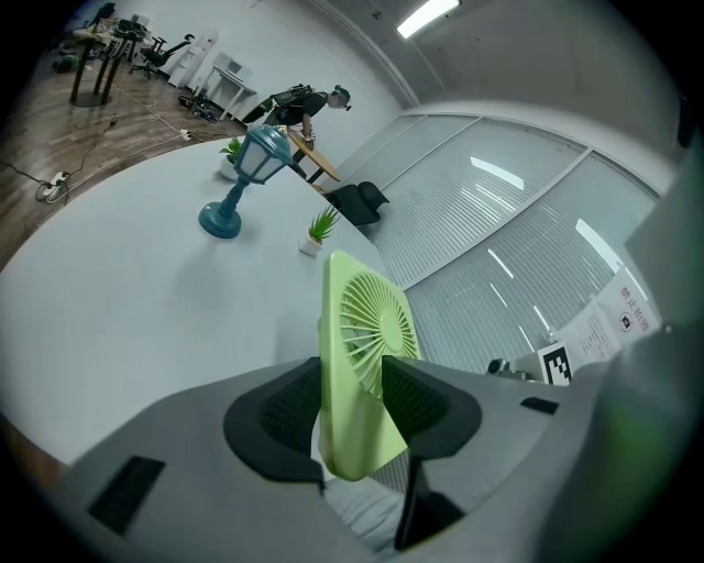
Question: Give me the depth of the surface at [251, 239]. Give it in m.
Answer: 0.287 metres

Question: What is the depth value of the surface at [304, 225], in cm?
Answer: 48.2 centimetres

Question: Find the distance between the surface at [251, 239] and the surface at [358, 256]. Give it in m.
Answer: 0.477 metres

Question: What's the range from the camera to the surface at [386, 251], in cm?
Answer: 111.1 centimetres

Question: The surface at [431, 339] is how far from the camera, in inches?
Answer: 26.7 inches

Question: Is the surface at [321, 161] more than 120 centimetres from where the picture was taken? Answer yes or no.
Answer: yes

